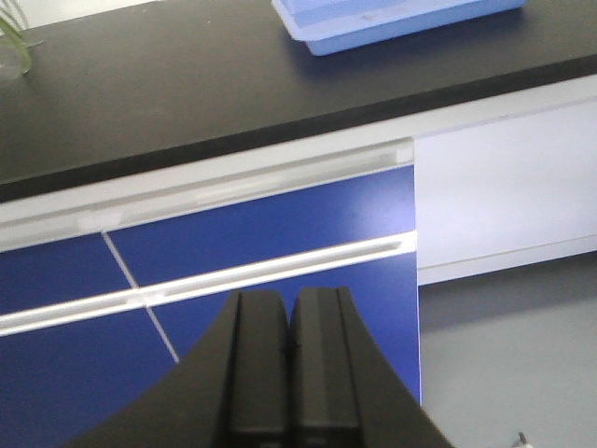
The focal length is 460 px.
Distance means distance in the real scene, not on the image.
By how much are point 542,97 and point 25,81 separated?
0.73 metres

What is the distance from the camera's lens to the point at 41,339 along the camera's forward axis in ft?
2.14

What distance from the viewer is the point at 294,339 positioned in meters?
0.10

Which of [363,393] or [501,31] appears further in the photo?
[501,31]

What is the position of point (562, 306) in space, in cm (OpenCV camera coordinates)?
(64.5, 24.1, 109.4)

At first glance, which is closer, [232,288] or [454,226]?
[232,288]

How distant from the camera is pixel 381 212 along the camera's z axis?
1.926ft

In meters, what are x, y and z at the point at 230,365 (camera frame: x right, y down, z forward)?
(-0.011, 0.031, 0.088)

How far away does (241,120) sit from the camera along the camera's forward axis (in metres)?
0.49

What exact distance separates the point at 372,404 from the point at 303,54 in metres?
0.58

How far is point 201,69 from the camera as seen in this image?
0.63 metres

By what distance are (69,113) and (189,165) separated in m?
0.22

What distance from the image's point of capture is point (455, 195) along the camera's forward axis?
105.6 centimetres

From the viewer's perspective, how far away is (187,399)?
0.08m

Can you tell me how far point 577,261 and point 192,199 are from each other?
1.07 meters

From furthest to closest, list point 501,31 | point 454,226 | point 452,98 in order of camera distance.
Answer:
point 454,226 > point 501,31 > point 452,98

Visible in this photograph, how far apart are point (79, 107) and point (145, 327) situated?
0.32 metres

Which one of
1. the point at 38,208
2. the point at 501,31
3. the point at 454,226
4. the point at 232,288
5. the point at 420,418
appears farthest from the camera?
the point at 454,226

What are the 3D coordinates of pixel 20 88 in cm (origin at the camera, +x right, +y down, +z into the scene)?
(-41.6, -18.0, 71.8)

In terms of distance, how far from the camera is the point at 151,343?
2.241 feet

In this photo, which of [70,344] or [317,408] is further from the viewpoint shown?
[70,344]

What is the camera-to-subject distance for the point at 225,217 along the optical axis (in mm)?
562

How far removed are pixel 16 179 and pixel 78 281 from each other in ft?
0.57
